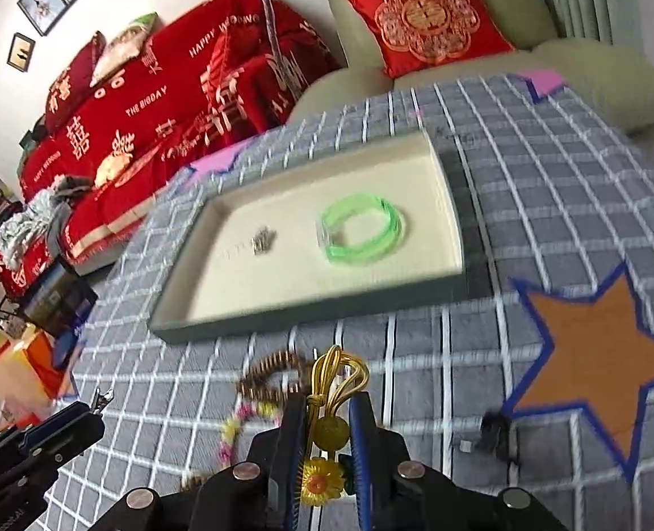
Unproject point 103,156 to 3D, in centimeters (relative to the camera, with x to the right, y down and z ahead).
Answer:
(-132.3, -70.6, 172.3)

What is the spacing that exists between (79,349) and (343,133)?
499 mm

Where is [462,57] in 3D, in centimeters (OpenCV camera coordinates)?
(38.3, -61.5, 82.3)

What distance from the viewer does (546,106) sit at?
14.38 inches

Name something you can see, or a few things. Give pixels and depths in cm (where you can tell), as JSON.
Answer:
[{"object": "black clip", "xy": [497, 435], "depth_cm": 15.6}, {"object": "green bangle", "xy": [363, 231]}, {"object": "grey tray", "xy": [306, 275], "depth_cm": 30.7}, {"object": "brown coil bracelet", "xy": [272, 373]}]

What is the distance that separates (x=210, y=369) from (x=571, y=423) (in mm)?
278

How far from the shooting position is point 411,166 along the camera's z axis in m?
0.363

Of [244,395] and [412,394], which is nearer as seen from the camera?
[412,394]

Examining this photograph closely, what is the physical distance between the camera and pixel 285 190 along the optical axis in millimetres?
422

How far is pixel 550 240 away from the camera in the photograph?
0.772 feet

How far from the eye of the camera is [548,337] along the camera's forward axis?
7.41 inches

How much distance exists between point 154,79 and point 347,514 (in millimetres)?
1922

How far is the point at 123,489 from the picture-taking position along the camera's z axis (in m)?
0.228

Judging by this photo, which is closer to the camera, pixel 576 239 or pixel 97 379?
pixel 576 239

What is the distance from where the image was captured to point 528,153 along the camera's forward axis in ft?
1.032

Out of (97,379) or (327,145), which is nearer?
(97,379)

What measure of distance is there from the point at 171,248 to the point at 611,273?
510mm

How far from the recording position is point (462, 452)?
0.542ft
